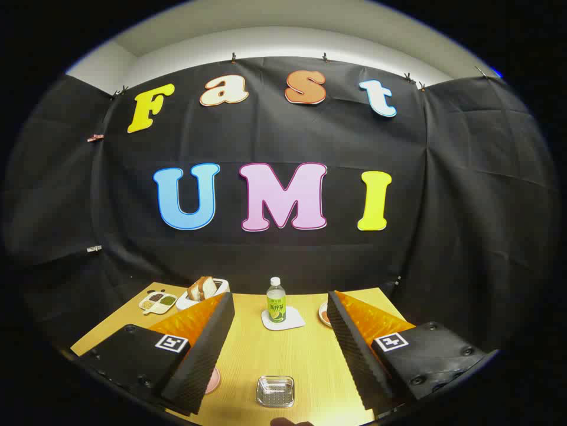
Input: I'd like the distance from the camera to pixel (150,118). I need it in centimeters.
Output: 66.6 centimeters
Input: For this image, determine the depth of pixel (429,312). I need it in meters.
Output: 0.641 meters
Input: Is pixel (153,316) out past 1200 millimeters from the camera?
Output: no
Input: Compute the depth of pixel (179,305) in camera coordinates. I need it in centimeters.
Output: 44.6 centimeters
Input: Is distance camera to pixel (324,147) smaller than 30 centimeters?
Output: no
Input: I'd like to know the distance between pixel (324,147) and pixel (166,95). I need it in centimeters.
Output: 83.0 centimeters
